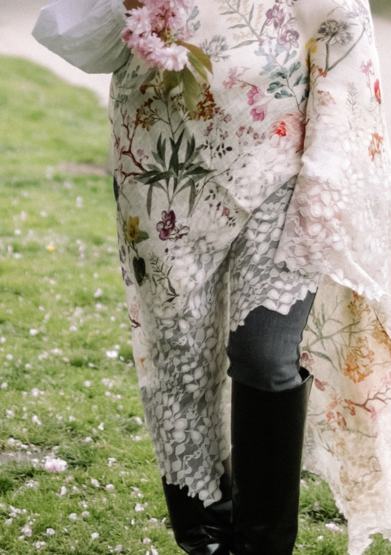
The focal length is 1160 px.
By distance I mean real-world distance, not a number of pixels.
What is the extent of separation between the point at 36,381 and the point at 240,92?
2.25m

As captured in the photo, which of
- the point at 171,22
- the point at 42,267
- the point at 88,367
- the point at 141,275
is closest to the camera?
the point at 171,22

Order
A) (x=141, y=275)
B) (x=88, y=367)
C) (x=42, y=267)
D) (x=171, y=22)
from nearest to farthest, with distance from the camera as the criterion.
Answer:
(x=171, y=22) < (x=141, y=275) < (x=88, y=367) < (x=42, y=267)

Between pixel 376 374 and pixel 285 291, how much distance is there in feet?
1.36

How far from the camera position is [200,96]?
2.44 m

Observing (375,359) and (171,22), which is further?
(375,359)

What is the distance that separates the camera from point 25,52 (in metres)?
13.3

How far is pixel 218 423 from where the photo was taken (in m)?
2.77

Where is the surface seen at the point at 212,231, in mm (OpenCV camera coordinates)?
(37, -100, 2533)

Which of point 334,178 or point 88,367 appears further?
point 88,367

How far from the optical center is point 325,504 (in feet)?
12.1

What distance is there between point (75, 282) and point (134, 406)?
1.43m

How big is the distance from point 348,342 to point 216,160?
1.86ft

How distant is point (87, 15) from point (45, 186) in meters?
4.97

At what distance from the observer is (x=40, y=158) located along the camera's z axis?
8.15 m

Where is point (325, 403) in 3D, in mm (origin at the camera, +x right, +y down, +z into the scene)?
(315, 305, 2843)

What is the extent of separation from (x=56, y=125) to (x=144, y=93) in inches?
269

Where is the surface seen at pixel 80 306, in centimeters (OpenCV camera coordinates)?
(-52, 13, 529)

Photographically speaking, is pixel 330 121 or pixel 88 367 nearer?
pixel 330 121

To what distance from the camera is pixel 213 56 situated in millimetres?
2430

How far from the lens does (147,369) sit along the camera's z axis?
2.82m

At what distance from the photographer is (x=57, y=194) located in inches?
286

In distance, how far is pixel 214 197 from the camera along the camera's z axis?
98.6 inches
